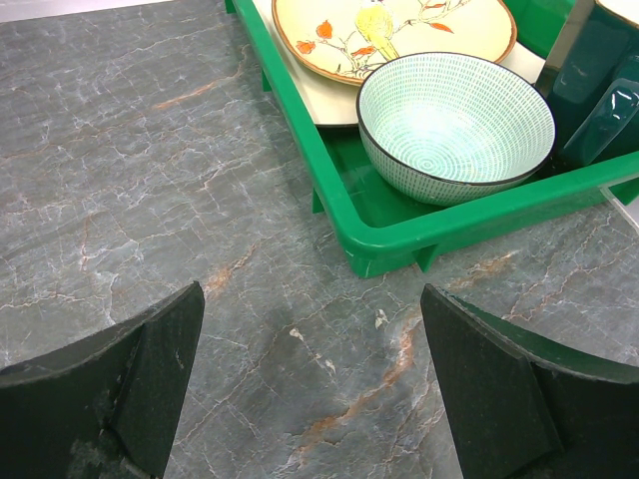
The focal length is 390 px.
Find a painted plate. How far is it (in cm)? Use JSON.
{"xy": [342, 39], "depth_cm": 32.3}
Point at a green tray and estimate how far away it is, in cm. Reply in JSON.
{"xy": [386, 232], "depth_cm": 17.5}
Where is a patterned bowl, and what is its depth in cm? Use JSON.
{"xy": [455, 129], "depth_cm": 25.9}
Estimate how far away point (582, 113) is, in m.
0.209
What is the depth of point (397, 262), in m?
0.224
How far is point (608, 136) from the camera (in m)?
0.184
